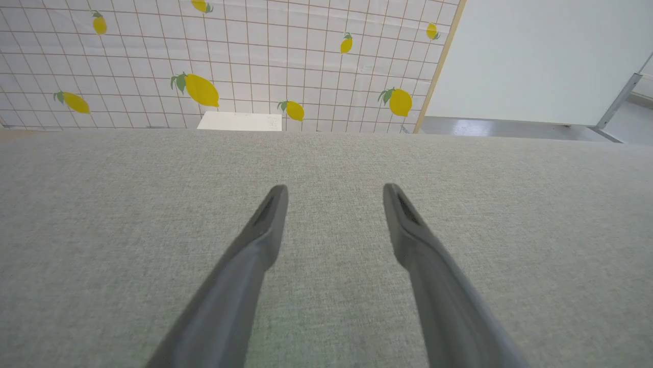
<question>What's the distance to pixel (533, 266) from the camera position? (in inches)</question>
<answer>~6 inches</answer>
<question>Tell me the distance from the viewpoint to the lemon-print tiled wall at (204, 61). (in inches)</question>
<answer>~25 inches</answer>
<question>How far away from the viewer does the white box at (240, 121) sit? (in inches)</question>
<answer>~28 inches</answer>
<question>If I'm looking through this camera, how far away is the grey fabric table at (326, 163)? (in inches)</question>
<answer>~9 inches</answer>
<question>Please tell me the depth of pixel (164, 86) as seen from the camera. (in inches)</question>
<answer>~26 inches</answer>
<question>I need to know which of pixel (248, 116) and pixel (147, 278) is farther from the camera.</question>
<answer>Pixel (248, 116)</answer>
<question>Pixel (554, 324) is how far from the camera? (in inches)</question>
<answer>~5 inches</answer>
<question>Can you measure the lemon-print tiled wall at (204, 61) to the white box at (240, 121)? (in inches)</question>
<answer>~7 inches</answer>
